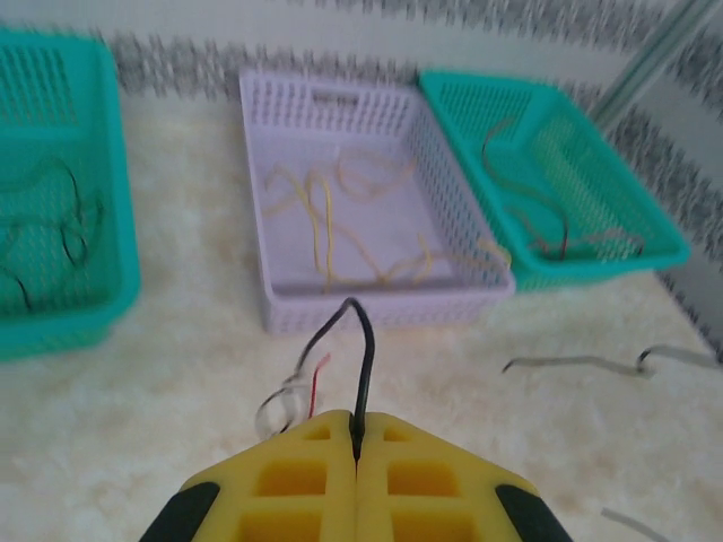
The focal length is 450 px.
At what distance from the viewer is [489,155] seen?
2.349ft

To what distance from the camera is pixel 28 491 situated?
12.56 inches

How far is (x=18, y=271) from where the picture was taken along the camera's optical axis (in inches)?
15.92

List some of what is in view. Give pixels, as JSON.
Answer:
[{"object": "red cable", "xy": [314, 379]}, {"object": "black cable", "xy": [368, 349]}]

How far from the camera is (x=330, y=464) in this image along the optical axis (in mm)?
71

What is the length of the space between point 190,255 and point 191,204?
7.2cm

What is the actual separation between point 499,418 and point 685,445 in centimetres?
23.3

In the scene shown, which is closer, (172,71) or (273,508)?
(273,508)

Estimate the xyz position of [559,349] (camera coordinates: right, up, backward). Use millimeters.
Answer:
(246, -89, -529)

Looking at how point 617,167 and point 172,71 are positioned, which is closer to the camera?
point 172,71

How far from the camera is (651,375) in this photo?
54.4 centimetres

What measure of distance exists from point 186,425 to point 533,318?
0.408 m

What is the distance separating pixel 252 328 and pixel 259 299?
3.4 centimetres

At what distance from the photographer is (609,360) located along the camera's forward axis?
1.769ft

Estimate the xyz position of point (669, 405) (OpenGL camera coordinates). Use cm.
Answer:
(37.6, -15.7, -52.4)

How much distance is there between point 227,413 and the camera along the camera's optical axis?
0.387m

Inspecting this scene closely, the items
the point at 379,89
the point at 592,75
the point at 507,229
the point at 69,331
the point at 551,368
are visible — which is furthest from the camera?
the point at 592,75

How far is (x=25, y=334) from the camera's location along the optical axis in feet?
0.920
